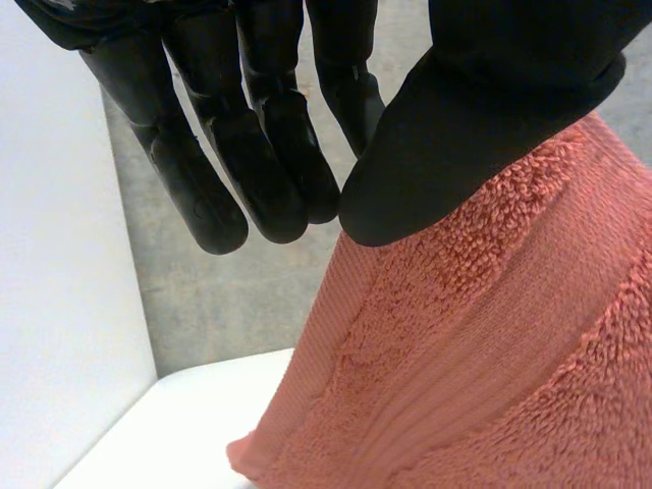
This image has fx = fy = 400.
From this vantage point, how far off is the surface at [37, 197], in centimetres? Around 44 centimetres
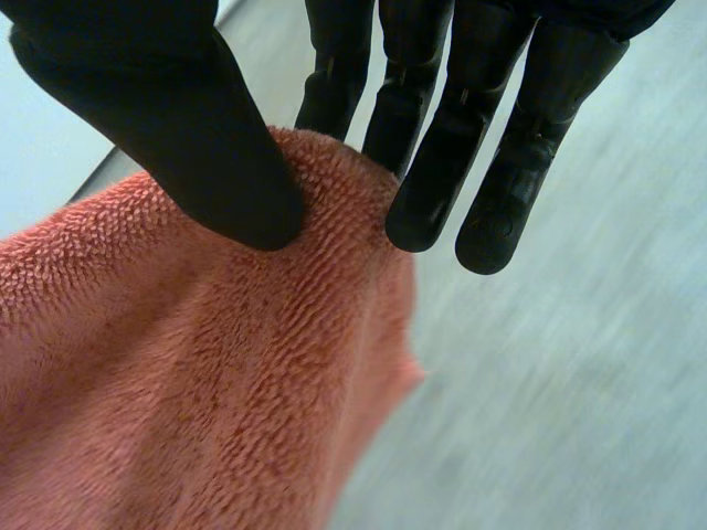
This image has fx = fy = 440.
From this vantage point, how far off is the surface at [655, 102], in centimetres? Around 60 centimetres
